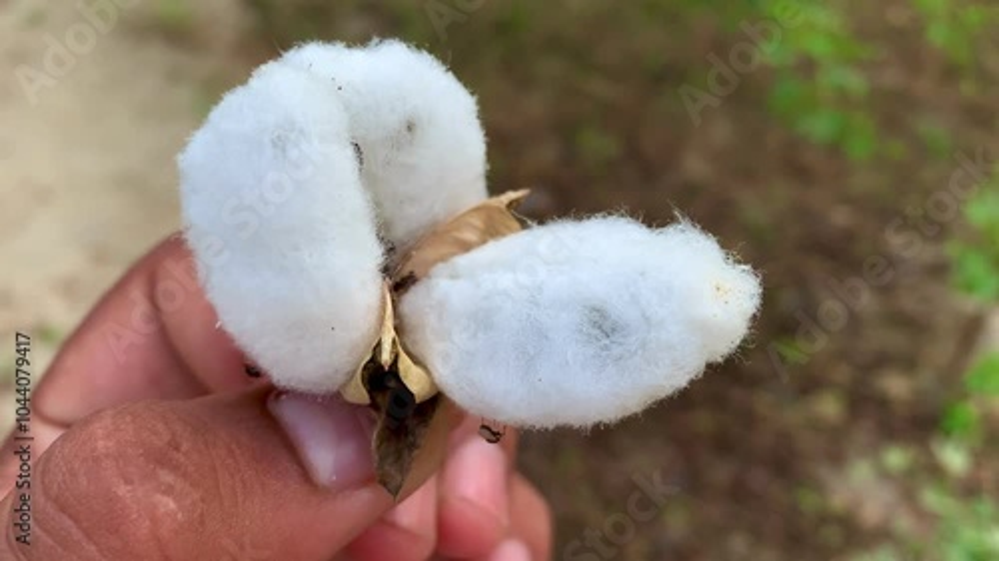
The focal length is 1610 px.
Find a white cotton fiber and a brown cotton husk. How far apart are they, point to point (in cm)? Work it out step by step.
White cotton fiber: pixel (576, 318), depth ~ 17.3 cm
Brown cotton husk: pixel (408, 378), depth ~ 18.4 cm
Offset across the image ~ 2.0 cm
Depth offset = 18.4 - 17.3 = 1.1 cm
Straight-line distance = sqrt(offset across the image**2 + depth offset**2) = sqrt(2.0**2 + 1.1**2) = 2.3 cm
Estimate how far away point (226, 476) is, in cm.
20.0
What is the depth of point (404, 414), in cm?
19.0
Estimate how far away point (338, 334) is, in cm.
17.9
